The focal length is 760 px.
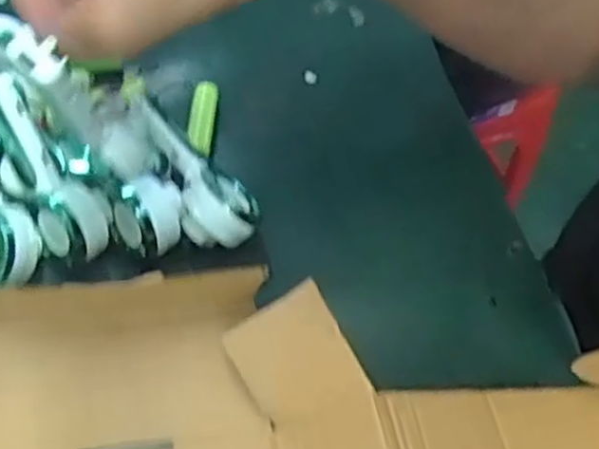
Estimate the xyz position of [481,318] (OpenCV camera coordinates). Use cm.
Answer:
(8.9, 4.6, 37.7)

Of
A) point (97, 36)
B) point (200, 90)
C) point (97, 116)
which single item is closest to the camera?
point (97, 36)

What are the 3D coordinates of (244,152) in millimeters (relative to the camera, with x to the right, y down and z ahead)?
(-32, -41, 430)

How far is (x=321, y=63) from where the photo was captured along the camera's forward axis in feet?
1.52

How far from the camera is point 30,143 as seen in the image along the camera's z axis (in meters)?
0.34

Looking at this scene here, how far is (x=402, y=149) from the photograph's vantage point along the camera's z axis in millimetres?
463

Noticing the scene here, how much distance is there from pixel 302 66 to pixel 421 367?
0.20 meters

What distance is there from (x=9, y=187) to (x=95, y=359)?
0.329 ft

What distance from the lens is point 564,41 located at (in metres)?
0.38

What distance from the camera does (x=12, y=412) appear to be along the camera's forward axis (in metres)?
0.31

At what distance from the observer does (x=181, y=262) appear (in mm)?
370

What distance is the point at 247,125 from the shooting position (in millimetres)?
433

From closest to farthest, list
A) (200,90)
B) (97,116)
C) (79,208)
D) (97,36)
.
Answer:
(97,36) < (97,116) < (79,208) < (200,90)

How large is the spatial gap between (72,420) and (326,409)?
0.11 m

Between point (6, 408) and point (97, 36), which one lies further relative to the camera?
point (6, 408)

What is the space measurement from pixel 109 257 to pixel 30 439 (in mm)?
90

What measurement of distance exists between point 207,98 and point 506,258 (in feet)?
0.60

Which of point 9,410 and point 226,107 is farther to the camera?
point 226,107

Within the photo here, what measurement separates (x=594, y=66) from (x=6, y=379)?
1.065 feet

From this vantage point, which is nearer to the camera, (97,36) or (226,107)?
(97,36)

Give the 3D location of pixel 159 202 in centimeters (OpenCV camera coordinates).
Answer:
(-6.6, -1.0, 35.4)

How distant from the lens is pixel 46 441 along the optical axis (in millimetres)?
310

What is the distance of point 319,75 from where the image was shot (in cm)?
45.6
